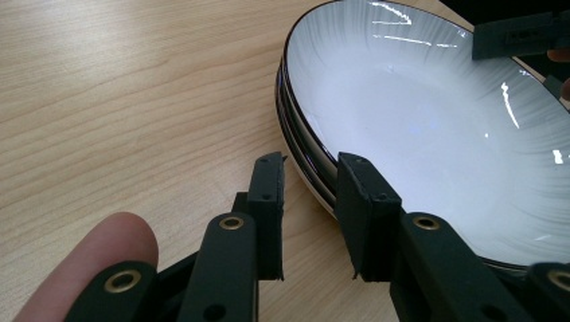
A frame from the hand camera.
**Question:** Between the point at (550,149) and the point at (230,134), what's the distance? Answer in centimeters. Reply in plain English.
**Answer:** 20 centimeters or so.

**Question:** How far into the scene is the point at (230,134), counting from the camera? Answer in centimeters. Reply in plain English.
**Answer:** Its depth is about 17 centimeters.

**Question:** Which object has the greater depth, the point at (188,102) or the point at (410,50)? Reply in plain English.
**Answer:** The more distant is the point at (410,50).

